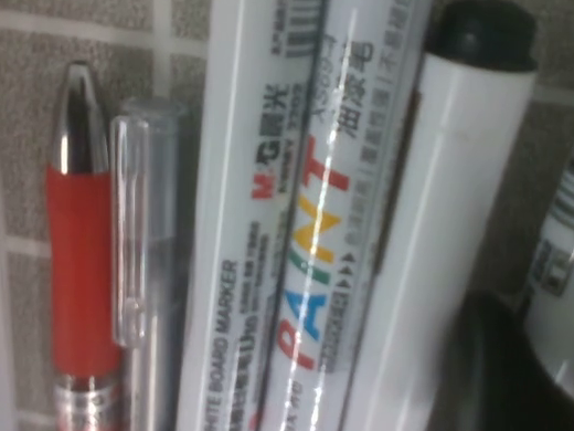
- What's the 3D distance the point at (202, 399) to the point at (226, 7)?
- 2.6 in
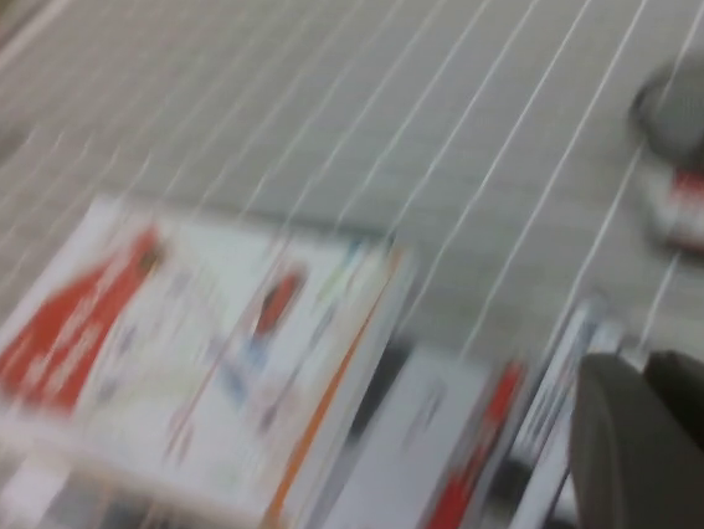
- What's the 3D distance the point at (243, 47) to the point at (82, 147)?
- 8.0 in
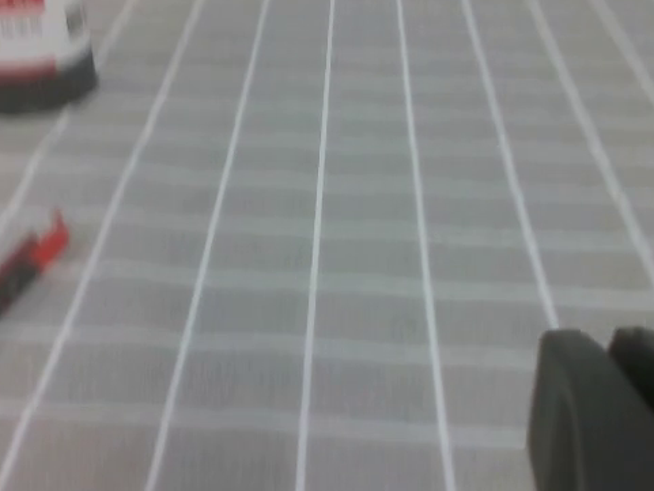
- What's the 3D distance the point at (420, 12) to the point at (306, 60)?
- 4.2 in
